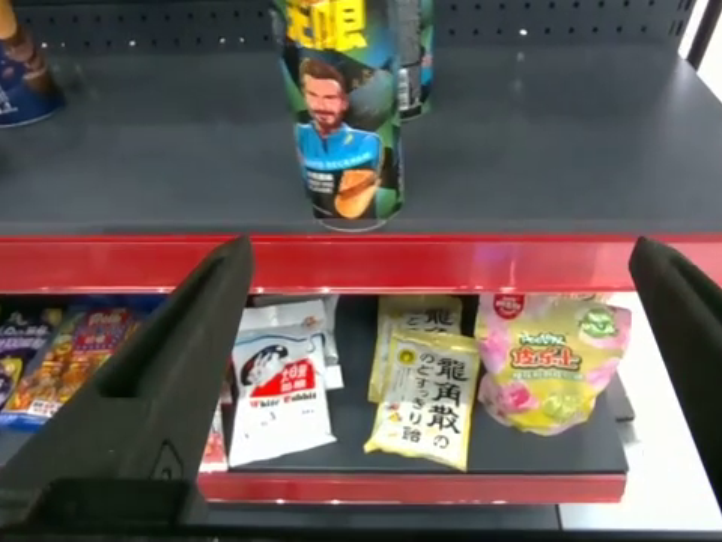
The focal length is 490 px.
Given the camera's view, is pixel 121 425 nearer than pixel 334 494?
Yes

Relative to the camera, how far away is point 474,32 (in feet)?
1.66

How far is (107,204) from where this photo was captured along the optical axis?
360mm

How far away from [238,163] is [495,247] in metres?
0.21

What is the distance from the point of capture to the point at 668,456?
1054mm

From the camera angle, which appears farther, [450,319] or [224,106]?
[450,319]

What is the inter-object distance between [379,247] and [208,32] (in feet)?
1.20

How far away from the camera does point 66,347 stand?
759 millimetres

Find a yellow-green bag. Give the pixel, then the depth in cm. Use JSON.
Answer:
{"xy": [551, 362], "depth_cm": 56.5}

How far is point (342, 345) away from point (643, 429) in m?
0.81

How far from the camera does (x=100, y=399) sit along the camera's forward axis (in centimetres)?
7.8

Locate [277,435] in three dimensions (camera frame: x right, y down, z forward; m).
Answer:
(-0.106, 0.213, 0.649)

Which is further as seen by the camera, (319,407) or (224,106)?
(319,407)

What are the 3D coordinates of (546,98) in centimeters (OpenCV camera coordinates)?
(16.3, -15.1, 42.1)

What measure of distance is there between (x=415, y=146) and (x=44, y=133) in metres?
0.32

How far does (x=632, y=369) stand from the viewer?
46.81 inches

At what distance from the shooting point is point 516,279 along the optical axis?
1.018 ft

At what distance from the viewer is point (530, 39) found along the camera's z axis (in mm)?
504
